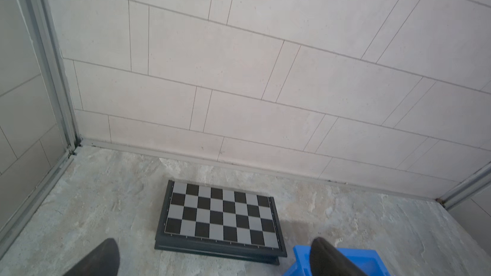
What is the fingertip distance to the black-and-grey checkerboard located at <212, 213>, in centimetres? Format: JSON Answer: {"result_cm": 32.9}
